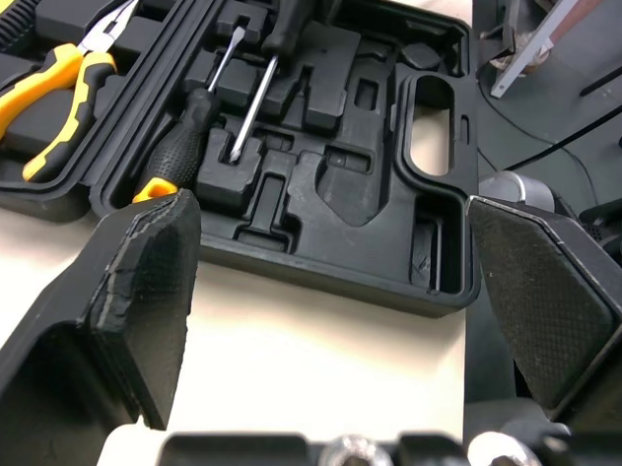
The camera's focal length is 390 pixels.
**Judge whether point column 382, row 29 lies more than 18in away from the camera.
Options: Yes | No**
No

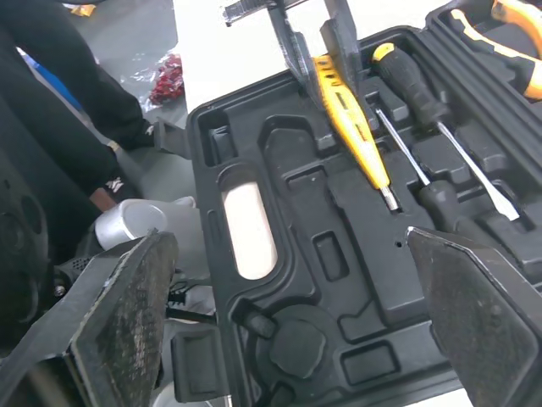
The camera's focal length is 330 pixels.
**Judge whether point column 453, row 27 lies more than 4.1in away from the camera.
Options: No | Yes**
Yes

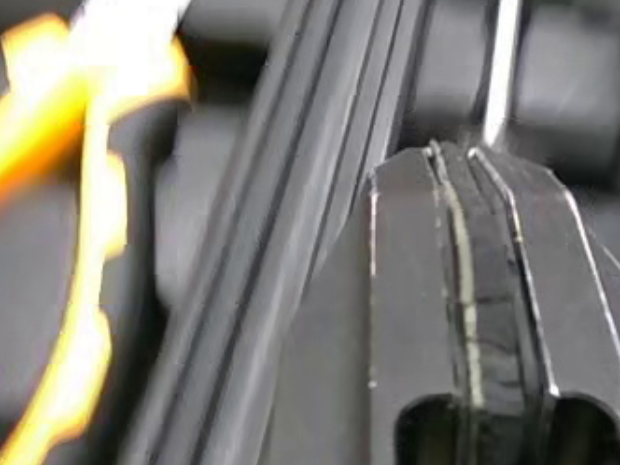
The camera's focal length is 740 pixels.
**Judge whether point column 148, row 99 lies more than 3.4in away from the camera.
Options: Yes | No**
Yes

